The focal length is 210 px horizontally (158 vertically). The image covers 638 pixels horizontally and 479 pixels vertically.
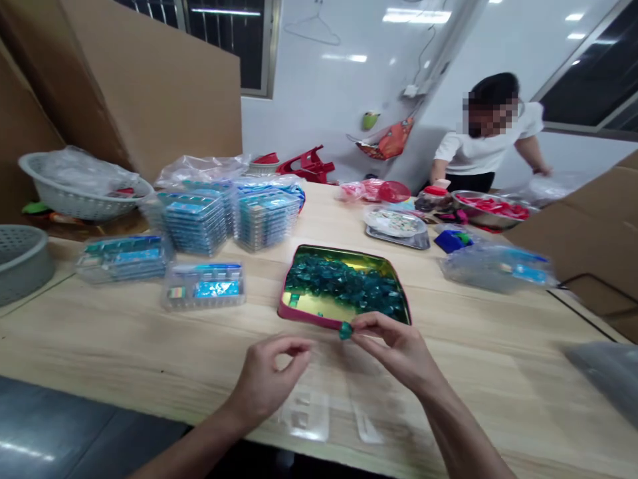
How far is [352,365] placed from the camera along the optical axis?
0.361 meters

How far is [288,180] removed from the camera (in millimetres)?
790

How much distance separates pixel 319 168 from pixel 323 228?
1166mm

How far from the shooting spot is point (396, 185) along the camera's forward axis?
105.4 cm

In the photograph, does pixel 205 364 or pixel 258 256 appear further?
pixel 258 256

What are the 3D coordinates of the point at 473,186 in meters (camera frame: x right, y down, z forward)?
(1.113, -0.521, 1.776)

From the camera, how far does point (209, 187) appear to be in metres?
0.506

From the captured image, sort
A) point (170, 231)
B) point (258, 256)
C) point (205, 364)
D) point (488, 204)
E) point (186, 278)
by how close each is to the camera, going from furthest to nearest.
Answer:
1. point (488, 204)
2. point (258, 256)
3. point (170, 231)
4. point (186, 278)
5. point (205, 364)

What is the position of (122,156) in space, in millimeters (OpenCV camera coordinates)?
(-555, -312, 497)

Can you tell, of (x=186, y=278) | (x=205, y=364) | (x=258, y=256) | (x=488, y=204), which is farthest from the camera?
(x=488, y=204)

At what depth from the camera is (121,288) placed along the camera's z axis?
364 mm

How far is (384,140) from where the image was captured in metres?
1.635

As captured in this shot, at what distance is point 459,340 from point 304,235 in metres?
0.471

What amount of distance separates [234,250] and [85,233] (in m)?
0.365

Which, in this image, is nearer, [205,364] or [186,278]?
[205,364]

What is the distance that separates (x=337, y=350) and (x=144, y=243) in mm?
468

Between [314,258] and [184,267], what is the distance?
302mm

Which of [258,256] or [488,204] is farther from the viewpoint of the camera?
[488,204]

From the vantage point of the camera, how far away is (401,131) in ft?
5.254

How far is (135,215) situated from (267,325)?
1.661ft

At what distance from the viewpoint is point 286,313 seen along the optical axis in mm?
400

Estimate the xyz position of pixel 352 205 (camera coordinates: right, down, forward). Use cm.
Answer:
(14.2, -20.7, 99.0)

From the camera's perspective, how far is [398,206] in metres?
0.980
